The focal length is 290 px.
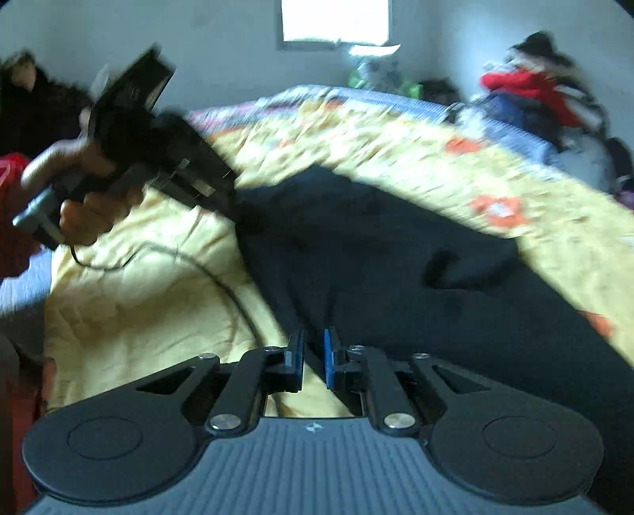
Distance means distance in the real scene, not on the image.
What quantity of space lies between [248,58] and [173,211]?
2.00 meters

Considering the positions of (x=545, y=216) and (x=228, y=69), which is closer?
(x=545, y=216)

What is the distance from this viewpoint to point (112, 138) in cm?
16.8

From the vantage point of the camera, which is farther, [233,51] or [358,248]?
[233,51]

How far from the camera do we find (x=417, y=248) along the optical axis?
254 millimetres

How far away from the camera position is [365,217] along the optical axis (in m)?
0.30

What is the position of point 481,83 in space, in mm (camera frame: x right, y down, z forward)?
(1155, -1280, 1539)

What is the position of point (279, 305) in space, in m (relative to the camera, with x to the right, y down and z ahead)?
(-0.027, 0.028, 0.219)

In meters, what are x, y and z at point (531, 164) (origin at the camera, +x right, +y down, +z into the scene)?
(0.495, -0.237, 0.519)

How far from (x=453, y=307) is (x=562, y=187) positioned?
476 mm

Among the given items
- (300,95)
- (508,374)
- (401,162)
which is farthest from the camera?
(300,95)

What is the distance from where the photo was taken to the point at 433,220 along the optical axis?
295mm

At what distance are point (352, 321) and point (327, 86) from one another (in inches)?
94.08

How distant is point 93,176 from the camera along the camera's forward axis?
0.18m

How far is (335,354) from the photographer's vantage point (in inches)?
3.83

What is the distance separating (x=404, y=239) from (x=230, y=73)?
6.969 ft

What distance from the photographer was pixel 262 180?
1.417ft

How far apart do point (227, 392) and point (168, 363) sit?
14.1 centimetres

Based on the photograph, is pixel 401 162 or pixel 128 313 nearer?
pixel 128 313

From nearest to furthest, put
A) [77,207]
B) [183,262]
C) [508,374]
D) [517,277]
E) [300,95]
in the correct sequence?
1. [508,374]
2. [77,207]
3. [517,277]
4. [183,262]
5. [300,95]

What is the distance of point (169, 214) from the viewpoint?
1.199 feet

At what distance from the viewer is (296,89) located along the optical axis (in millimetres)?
1295

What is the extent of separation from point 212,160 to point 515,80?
1.91 metres
